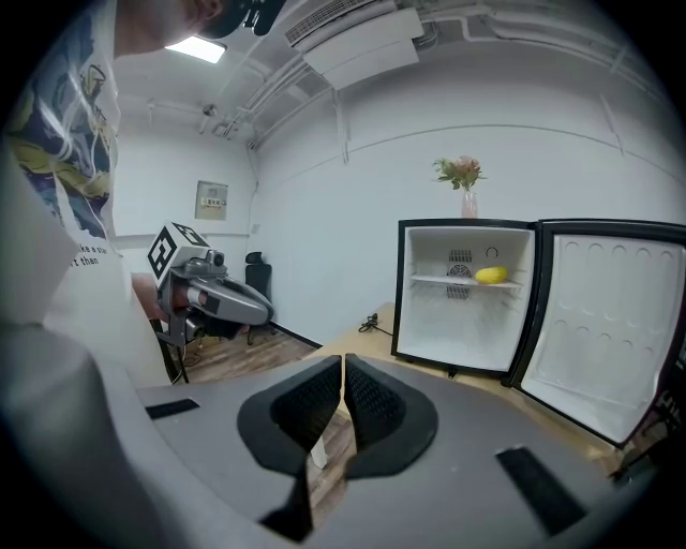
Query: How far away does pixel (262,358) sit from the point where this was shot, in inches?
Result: Close to 59.1 in.
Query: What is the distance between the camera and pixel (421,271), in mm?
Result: 618 mm, roughly.
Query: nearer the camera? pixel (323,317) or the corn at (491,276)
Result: The corn at (491,276) is closer to the camera.
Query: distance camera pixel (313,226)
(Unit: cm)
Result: 159.3 cm or so.
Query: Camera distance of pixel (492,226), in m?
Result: Roughly 0.332 m.
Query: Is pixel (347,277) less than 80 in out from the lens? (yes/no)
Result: Yes.
